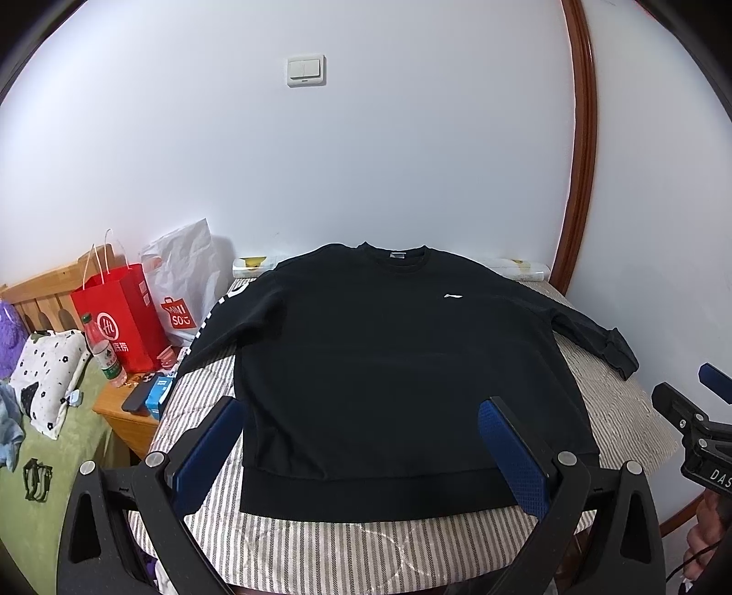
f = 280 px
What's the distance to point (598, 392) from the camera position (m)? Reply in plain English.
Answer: The distance between the lens and point (598, 392) is 0.367 m.
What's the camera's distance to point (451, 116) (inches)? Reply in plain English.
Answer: In camera coordinates, point (451, 116) has a depth of 21.4 in.
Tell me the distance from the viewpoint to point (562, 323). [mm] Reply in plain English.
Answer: Point (562, 323) is at a depth of 488 mm.
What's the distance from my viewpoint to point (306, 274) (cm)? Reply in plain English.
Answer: Point (306, 274) sits 62.4 cm from the camera.
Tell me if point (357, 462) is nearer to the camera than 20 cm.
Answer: no
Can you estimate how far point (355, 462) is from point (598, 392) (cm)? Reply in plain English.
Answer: The real-world distance between point (598, 392) and point (355, 462) is approximately 44.8 cm.
